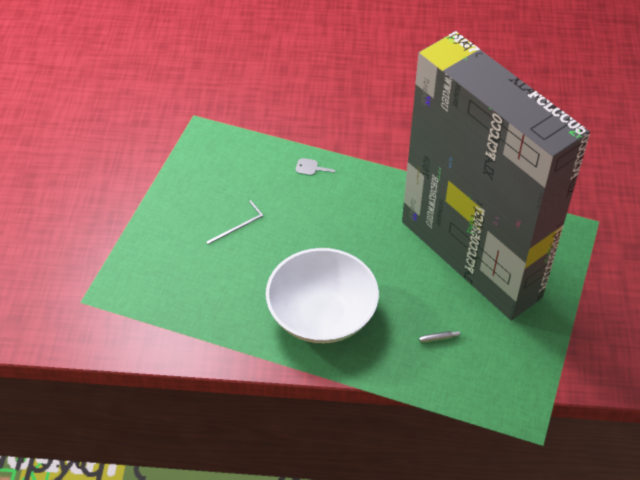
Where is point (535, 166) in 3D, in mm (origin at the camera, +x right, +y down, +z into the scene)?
(217, -74, 1078)

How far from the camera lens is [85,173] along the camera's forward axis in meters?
1.416

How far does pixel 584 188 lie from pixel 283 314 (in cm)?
44.3

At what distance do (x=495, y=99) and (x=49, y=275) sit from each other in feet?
1.921

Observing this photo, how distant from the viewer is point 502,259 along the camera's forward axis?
3.991 ft

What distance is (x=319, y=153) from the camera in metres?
1.440

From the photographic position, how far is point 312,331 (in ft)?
4.120

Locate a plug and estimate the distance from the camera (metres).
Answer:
[438, 337], 1.245 metres

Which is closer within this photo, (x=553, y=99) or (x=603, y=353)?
(x=603, y=353)

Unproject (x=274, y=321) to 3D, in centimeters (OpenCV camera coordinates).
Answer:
(-5.4, 9.7, 127.0)

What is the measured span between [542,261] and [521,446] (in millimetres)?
915

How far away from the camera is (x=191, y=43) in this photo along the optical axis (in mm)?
1577

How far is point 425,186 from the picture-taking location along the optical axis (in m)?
1.272

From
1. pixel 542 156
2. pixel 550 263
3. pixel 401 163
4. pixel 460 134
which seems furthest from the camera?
pixel 401 163

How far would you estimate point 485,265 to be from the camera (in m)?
1.253

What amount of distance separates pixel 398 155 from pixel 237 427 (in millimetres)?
828

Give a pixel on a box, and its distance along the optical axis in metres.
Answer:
(489, 172), 1.149 metres

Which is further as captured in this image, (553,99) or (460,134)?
(553,99)

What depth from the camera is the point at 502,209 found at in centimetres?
116.5
